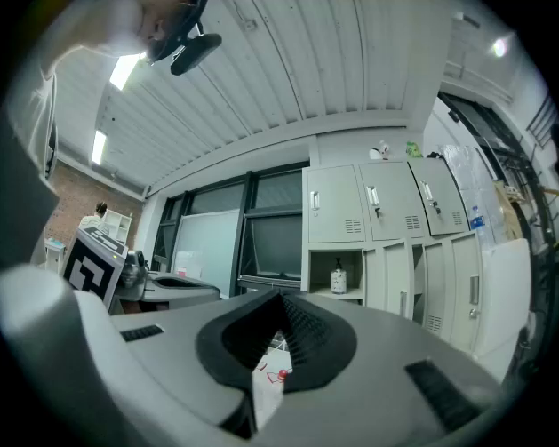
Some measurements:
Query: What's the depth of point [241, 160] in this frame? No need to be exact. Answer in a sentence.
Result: From where the picture was taken, point [241, 160] is about 68 inches away.
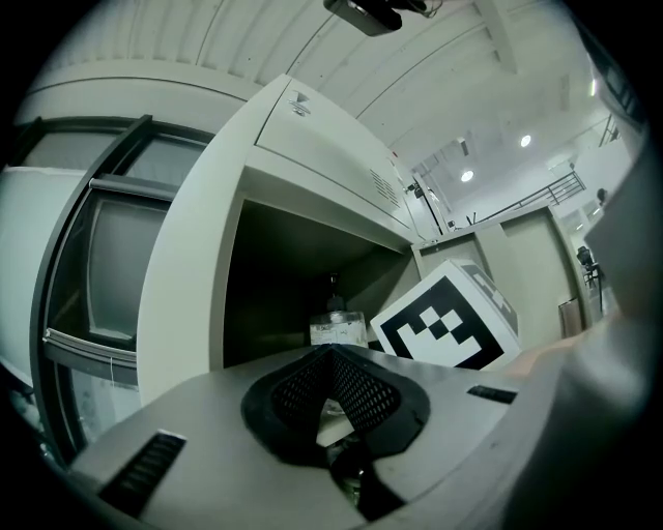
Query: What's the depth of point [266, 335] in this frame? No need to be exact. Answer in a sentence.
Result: From where the picture was taken, point [266, 335] is about 16 inches away.
